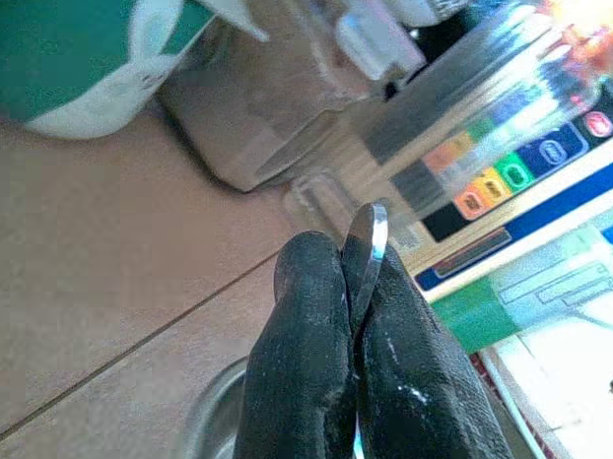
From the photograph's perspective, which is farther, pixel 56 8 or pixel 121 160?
pixel 121 160

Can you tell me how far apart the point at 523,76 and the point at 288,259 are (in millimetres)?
218

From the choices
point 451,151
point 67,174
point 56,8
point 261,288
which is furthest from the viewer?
point 451,151

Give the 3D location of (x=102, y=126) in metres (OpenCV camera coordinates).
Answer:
(-0.093, -0.047, 0.181)

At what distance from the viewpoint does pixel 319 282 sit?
0.071 m

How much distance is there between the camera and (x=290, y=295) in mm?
69

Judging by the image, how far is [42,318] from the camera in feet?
0.475

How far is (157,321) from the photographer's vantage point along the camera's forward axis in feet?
0.589

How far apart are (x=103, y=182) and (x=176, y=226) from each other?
4.3 centimetres

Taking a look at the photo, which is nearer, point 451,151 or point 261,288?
point 261,288

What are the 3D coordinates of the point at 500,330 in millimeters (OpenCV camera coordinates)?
(170, 89, 343)

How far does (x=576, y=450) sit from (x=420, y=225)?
44.9 cm

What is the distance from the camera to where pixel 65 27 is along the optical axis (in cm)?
13.7

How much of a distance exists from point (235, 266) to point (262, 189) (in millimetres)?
85

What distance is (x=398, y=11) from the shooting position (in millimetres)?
202

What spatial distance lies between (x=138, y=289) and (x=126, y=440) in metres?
0.063

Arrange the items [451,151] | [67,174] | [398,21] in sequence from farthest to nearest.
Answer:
[451,151], [398,21], [67,174]

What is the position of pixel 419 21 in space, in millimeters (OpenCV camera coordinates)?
(61, -113, 211)

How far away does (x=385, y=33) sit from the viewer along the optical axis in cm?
20.3

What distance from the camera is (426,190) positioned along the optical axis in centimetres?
33.2

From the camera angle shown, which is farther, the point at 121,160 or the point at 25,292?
the point at 121,160

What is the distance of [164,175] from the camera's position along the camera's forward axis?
0.232 metres

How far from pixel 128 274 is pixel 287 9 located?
154 mm
